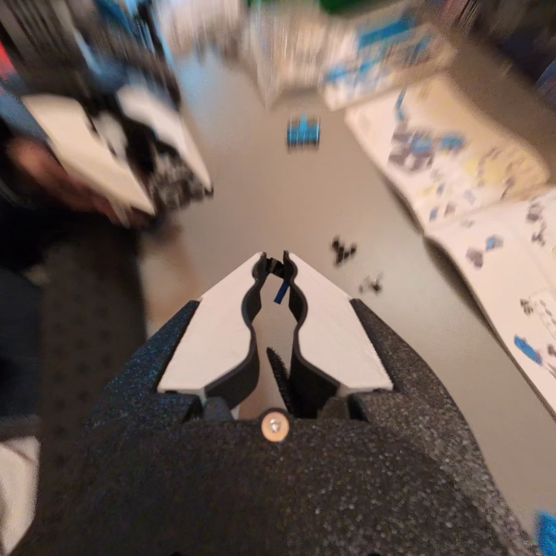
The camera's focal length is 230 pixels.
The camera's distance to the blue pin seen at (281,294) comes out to 6.2 inches.
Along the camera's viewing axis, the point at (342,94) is 12.1 inches out.
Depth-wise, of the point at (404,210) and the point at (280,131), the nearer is the point at (404,210).
